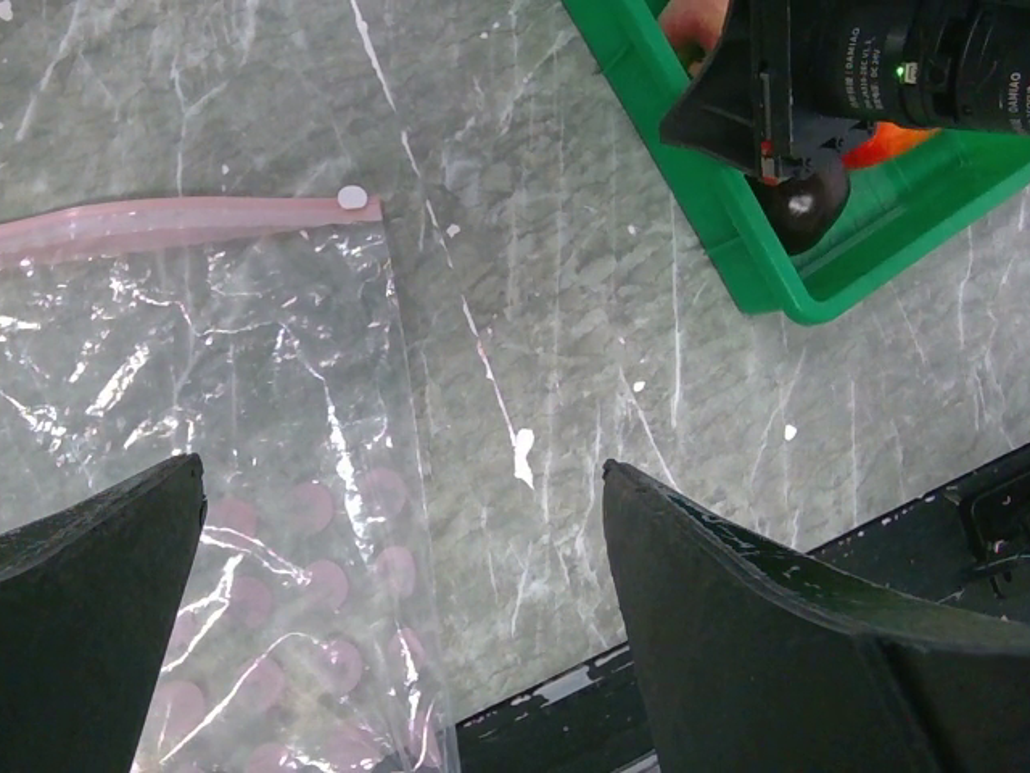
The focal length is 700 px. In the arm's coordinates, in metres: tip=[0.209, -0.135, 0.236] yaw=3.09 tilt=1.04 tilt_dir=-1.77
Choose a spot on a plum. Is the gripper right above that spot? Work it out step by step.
Plum: pixel (802, 205)
Going straight down, the gripper lands at: (315, 478)
Gap right in the picture: about 0.258 m
Gap up in the picture: about 0.154 m
Picture right, in the arm's axes = (cos(yaw), sin(yaw)) = (cos(3.09), sin(3.09)) = (-0.999, 0.052)
Picture up, in the arm's axes = (-sin(yaw), cos(yaw)) = (-0.052, -0.999)
Move = gap right * picture right + gap up * picture up = 0.258 * (-0.999, 0.052) + 0.154 * (-0.052, -0.999) = (-0.266, -0.140) m
Goal = tip + move = (0.209, -0.135) + (-0.266, -0.140) = (-0.057, -0.275) m
Length of the move = sqrt((-0.266)^2 + (-0.140)^2) = 0.301 m
Lined up (within 0.02 m)? 0.301 >= 0.02, so no
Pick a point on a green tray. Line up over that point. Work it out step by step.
Green tray: pixel (715, 226)
Going straight down, the gripper lands at: (315, 478)
Gap right in the picture: about 0.227 m
Gap up in the picture: about 0.150 m
Picture right, in the arm's axes = (cos(yaw), sin(yaw)) = (cos(3.09), sin(3.09)) = (-0.999, 0.052)
Picture up, in the arm's axes = (-sin(yaw), cos(yaw)) = (-0.052, -0.999)
Move = gap right * picture right + gap up * picture up = 0.227 * (-0.999, 0.052) + 0.150 * (-0.052, -0.999) = (-0.235, -0.138) m
Goal = tip + move = (0.209, -0.135) + (-0.235, -0.138) = (-0.026, -0.273) m
Length of the move = sqrt((-0.235)^2 + (-0.138)^2) = 0.273 m
Lined up to begin with (within 0.02 m)? 0.273 >= 0.02, so no
